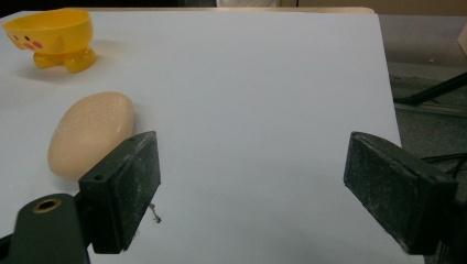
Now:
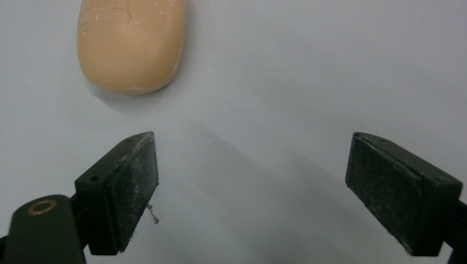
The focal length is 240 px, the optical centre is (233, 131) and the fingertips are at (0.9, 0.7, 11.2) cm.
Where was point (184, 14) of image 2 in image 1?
[131, 119]
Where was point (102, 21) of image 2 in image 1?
[69, 130]
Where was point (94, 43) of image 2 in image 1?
[61, 144]
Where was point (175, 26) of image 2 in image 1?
[123, 124]
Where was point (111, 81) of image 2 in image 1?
[72, 168]
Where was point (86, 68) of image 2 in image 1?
[53, 164]
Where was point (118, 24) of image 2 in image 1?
[80, 129]
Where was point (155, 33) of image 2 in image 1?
[107, 129]
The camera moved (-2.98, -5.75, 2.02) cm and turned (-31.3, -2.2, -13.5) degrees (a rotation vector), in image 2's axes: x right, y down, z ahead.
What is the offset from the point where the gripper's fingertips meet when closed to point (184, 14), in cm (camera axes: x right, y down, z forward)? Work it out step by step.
In image 1: (131, 119)
Lens distortion: small
Corrected for the turn = (131, 119) rotated by (31.3, 2.2, 13.5) degrees = (144, -60)
Disparity in y = -60 - 14 = -74 px
Pixels from centre = -60 - 131 = -191 px
Depth = (focal length * move down - pixels from centre * move ahead) / disparity = (240 * (-5.75) - (-191) * 2.02) / (-74) = (-1380 - (-385.82)) / (-74) = -994.18 / (-74) = 13.4 cm
Right of the camera = (x - centre x) * depth / focal length = (184 - 233) * 13.4 / 240 = -2.7 cm
Down from the camera = (y - centre y) * depth / focal length = (14 - 131) * 13.4 / 240 = -6.5 cm
From the fingertips = (right, down, depth) - fingertips = (-2.7, -6.5, 13.4) - (0.9, 0.7, 11.2) = (-3.6, -7.2, 2.2) cm
Between the fingers? no
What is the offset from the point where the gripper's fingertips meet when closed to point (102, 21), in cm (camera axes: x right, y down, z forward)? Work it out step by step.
In image 1: (69, 130)
Lens distortion: small
Corrected for the turn = (69, 130) rotated by (31.3, 2.2, 13.5) degrees = (70, -62)
Disparity in y = -62 - 21 = -83 px
Pixels from centre = -62 - 131 = -193 px
Depth = (focal length * move down - pixels from centre * move ahead) / disparity = (240 * (-5.75) - (-193) * 2.02) / (-83) = (-1380 - (-389.86)) / (-83) = -990.14 / (-83) = 11.9 cm
Right of the camera = (x - centre x) * depth / focal length = (102 - 233) * 11.9 / 240 = -6.5 cm
Down from the camera = (y - centre y) * depth / focal length = (21 - 131) * 11.9 / 240 = -5.5 cm
From the fingertips = (right, down, depth) - fingertips = (-6.5, -5.5, 11.9) - (0.9, 0.7, 11.2) = (-7.4, -6.2, 0.7) cm
Between the fingers? no
